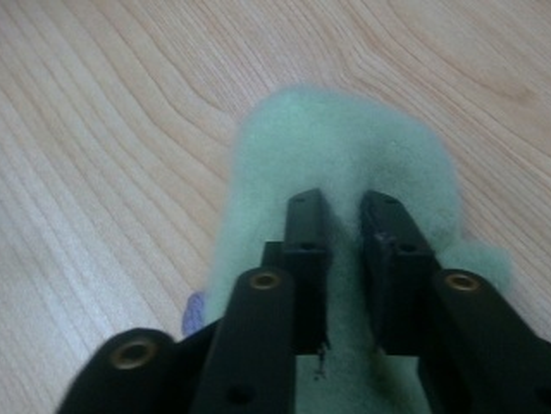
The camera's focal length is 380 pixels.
Compared with the spot at pixel (x=64, y=21), is the spot at pixel (x=372, y=278) closer to the camera?
yep

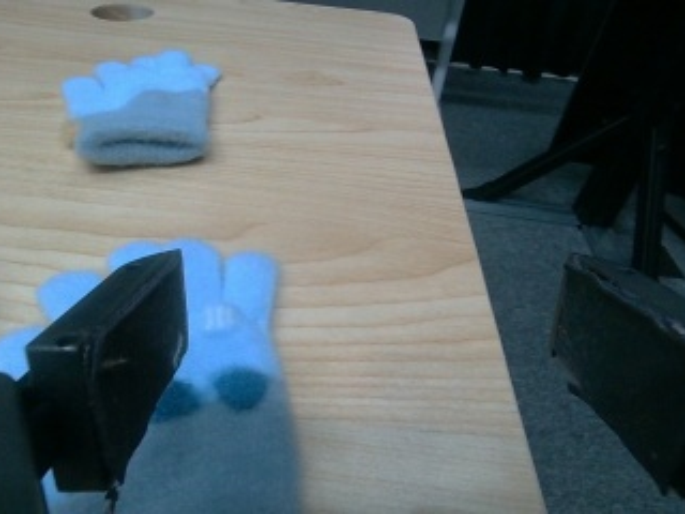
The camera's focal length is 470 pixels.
Compared with the spot at pixel (x=512, y=24), is the spot at pixel (x=31, y=311) closer to the camera?
yep

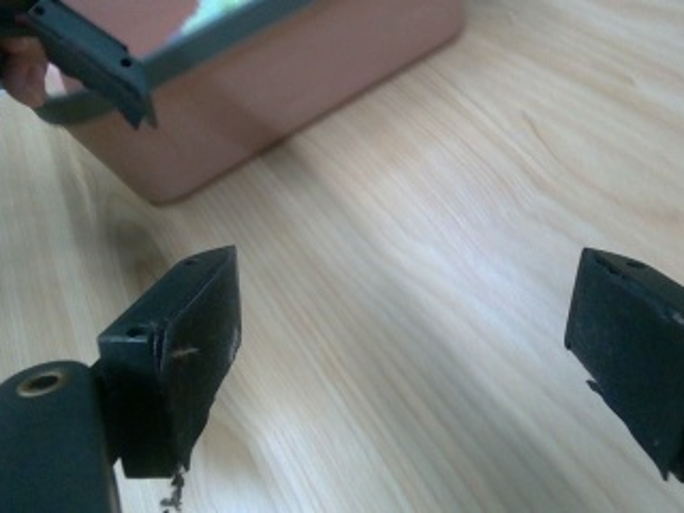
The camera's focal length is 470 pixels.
Compared with the spot at pixel (x=665, y=45), is the spot at pixel (x=398, y=315) closer to the camera?
yep

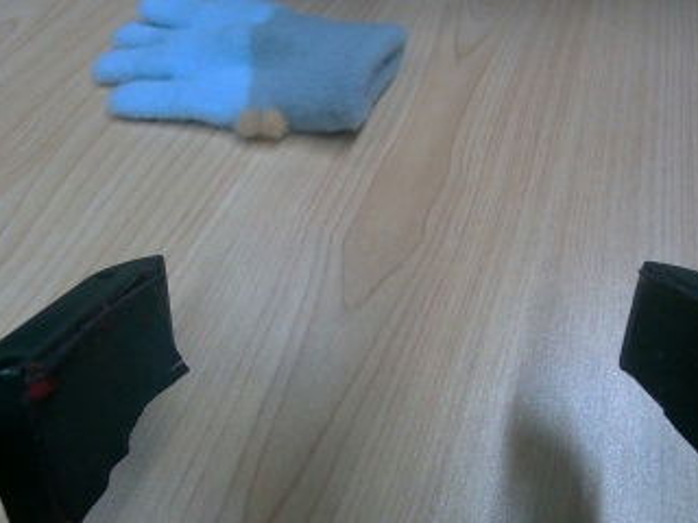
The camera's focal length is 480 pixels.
Compared with the spot at pixel (x=515, y=144), is the spot at pixel (x=417, y=299) closer to the camera?
yep

